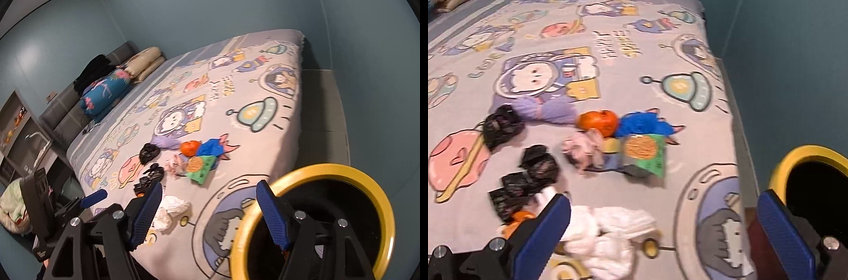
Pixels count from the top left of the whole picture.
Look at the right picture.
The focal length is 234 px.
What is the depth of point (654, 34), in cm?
74.3
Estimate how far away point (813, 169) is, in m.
0.366
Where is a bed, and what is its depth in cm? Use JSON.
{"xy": [625, 30], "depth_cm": 72.5}
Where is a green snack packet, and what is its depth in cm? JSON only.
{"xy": [644, 156], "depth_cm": 31.9}
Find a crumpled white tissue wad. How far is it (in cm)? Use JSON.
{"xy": [610, 236], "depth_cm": 23.3}
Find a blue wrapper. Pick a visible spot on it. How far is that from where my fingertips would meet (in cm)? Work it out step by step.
Where the fingertips would meet: pixel (663, 190), depth ≈ 13.1 cm
Blue wrapper: pixel (641, 123), depth ≈ 38.7 cm
Forward = object depth − fingertip depth = 38.7 − 13.1 = 25.6 cm
Right of the fingertips ≈ -3.8 cm
Down from the fingertips ≈ -4.4 cm
Total distance = √(forward² + right² + down²) = √(25.6² + (-3.8)² + (-4.4)²) = 26.3 cm
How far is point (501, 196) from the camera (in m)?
0.249
